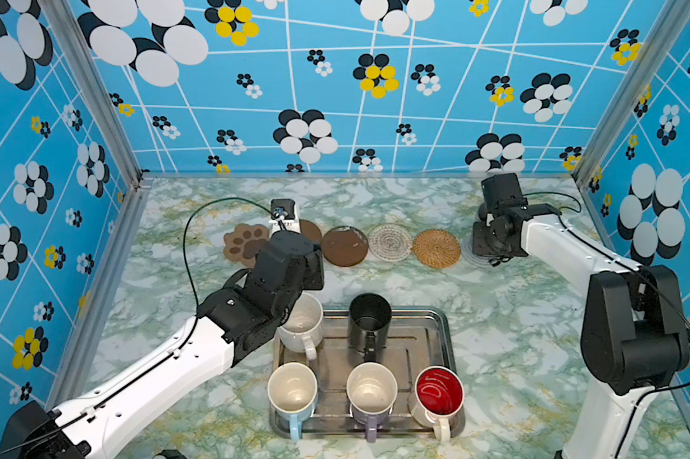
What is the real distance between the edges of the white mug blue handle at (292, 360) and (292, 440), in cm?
12.4
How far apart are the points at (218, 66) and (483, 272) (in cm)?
74.3
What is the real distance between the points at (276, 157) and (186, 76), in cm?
29.9
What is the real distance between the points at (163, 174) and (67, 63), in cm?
37.1
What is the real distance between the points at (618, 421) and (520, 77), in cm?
74.3
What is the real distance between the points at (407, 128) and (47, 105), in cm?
78.7
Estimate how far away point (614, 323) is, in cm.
51.6
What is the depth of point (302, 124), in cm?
115.7
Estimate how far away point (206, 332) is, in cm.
53.3
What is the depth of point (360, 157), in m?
1.235
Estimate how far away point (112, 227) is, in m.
1.180
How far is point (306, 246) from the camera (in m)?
0.603
